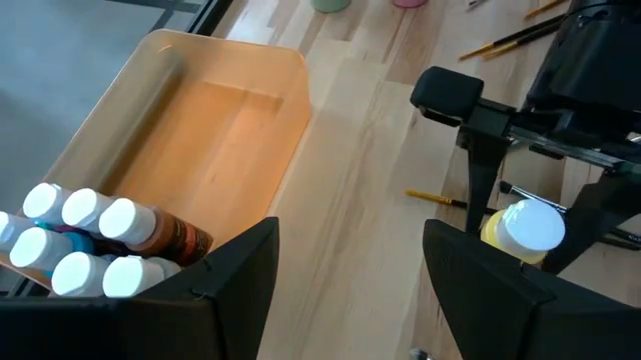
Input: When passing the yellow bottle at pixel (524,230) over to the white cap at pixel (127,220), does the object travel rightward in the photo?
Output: no
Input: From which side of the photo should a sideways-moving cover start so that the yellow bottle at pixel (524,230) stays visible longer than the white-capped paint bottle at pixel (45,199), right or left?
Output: left
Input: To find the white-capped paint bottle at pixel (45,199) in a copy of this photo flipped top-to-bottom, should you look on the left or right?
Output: left
